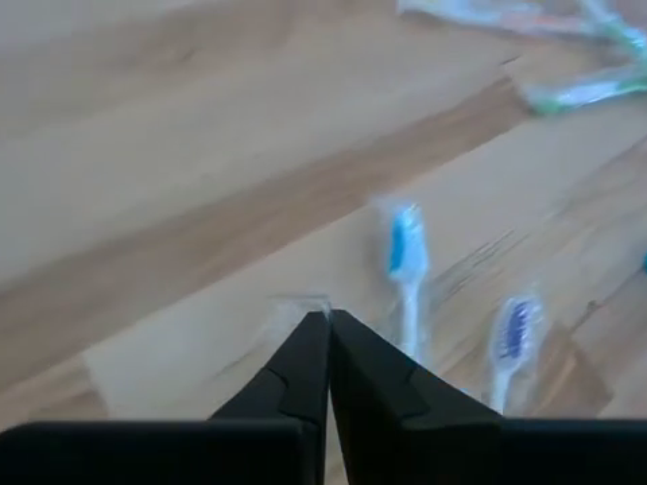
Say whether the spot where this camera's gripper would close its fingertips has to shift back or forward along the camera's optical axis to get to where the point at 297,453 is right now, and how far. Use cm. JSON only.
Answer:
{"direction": "back", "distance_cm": 7.5}

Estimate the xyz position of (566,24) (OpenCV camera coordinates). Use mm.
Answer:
(160, -143, 299)

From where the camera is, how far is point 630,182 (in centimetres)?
26.7

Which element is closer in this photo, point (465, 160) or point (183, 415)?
point (183, 415)

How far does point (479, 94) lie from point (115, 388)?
0.772ft

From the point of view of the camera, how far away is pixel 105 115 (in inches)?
6.93

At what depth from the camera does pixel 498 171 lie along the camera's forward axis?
23.6 cm

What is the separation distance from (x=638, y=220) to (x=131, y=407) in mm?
275

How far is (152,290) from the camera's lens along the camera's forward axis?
157 millimetres

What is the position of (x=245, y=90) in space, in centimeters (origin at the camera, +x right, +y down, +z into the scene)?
(-3.7, -7.1, 20.4)

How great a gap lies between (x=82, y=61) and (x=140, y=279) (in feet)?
0.338

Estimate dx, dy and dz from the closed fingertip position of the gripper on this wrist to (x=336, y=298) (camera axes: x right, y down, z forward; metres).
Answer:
(0.003, 0.003, 0.069)

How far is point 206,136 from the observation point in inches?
7.41

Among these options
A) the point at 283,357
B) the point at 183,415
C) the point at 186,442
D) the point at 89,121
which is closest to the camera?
the point at 186,442

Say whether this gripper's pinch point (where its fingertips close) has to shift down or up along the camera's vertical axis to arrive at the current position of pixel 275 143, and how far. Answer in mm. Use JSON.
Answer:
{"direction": "up", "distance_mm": 65}

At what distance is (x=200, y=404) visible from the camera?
0.148m

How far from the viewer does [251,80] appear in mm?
207

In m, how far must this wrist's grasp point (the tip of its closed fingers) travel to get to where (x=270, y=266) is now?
0.070

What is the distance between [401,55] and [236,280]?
16.1 cm

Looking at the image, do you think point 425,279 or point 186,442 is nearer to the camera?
point 186,442

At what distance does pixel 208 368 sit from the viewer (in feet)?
0.503

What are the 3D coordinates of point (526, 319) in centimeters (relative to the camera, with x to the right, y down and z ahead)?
(9.1, 3.5, 20.4)

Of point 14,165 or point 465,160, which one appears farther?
point 465,160

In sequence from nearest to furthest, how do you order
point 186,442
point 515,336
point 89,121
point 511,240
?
1. point 186,442
2. point 89,121
3. point 515,336
4. point 511,240

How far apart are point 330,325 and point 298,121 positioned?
0.444 feet

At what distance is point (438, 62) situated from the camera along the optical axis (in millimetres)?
254

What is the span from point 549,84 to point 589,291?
0.132 m
